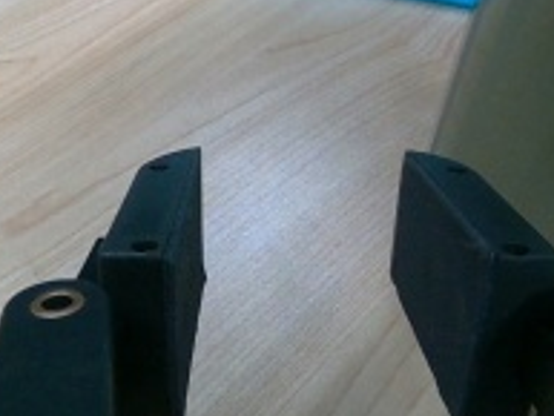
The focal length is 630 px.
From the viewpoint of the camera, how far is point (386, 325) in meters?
0.179

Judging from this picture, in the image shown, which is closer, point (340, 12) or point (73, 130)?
point (73, 130)

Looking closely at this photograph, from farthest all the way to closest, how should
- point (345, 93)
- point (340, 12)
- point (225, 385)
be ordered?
1. point (340, 12)
2. point (345, 93)
3. point (225, 385)

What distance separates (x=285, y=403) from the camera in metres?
0.163

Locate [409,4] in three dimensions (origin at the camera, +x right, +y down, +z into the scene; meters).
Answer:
(0.056, -0.087, 0.265)

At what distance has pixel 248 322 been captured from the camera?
0.572 ft

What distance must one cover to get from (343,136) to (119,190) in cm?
7.9

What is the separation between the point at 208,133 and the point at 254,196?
30 millimetres

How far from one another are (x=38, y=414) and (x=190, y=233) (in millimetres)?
40

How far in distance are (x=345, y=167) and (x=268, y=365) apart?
0.074m

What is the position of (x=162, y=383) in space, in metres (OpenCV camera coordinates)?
(-0.015, 0.022, 0.080)

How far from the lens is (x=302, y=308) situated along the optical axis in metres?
0.179

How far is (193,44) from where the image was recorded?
23.6 centimetres

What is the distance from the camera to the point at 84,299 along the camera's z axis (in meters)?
0.072

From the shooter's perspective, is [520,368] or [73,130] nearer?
[520,368]

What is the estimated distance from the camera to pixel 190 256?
0.300 feet

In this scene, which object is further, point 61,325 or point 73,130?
point 73,130

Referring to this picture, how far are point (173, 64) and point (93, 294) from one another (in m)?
0.169

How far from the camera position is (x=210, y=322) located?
17.3 centimetres

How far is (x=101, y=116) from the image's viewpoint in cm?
21.1

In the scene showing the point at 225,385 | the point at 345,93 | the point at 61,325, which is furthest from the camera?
the point at 345,93

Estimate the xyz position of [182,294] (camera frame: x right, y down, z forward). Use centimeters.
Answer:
(-1.3, 1.1, 8.3)
